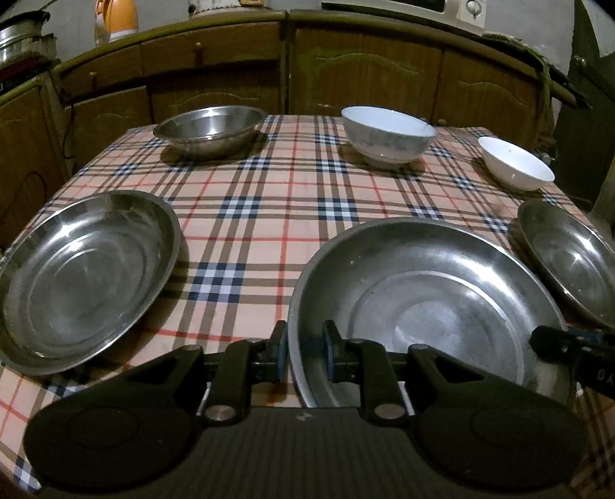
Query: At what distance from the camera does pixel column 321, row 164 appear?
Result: around 357 mm
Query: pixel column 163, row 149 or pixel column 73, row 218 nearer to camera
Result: pixel column 73, row 218
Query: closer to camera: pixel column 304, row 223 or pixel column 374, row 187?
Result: pixel column 304, row 223
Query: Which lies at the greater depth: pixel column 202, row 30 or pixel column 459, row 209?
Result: pixel column 202, row 30
